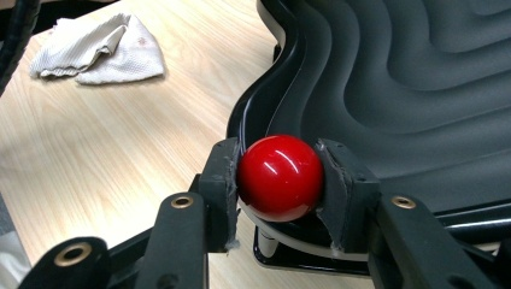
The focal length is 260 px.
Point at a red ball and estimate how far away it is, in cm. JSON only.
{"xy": [279, 167], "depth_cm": 8.7}
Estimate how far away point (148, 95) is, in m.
0.310
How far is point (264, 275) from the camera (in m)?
0.202
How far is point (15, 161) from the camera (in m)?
0.262
